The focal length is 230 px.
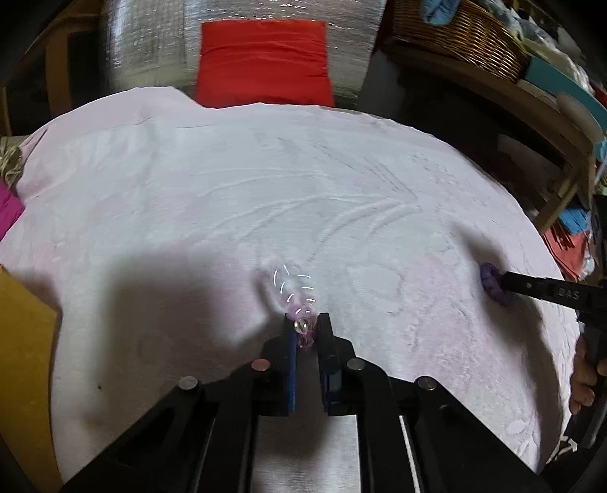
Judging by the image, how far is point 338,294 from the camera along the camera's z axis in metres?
0.14

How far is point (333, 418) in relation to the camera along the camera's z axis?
97 millimetres

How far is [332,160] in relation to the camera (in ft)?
0.82

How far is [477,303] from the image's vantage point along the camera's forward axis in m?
0.15

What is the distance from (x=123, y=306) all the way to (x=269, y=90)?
24.12 inches

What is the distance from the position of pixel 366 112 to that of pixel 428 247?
2.971 ft

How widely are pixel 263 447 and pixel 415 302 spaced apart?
0.13 metres

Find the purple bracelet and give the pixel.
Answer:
(489, 283)

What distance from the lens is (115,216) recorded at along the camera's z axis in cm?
16.0

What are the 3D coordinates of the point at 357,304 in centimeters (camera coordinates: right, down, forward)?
(3.3, 2.7, 13.8)

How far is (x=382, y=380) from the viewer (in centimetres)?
6.7

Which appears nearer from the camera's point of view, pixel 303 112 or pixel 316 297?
pixel 316 297

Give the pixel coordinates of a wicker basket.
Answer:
(462,34)

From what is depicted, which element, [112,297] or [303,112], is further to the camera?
[303,112]

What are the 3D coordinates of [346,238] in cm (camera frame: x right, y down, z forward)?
(3.3, -1.6, 17.0)

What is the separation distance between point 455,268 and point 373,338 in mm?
109

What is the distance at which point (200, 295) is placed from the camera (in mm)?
128

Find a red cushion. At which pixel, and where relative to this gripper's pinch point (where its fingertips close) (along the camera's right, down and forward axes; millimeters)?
(265, 61), offset (-105, -593, 338)

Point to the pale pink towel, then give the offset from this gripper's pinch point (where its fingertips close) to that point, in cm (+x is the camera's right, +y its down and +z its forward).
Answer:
(227, 189), offset (-6.6, -9.8, 6.1)

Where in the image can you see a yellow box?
(22,341)

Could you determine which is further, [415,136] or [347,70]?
[347,70]

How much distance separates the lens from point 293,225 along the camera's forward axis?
0.17 meters
